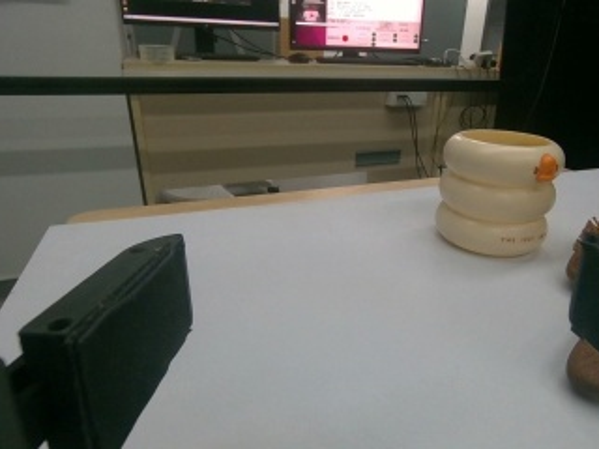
From the image, the width of the cup is estimated at 3.8 inches.
The distance from the camera to the cup comes out to 13.5 inches.
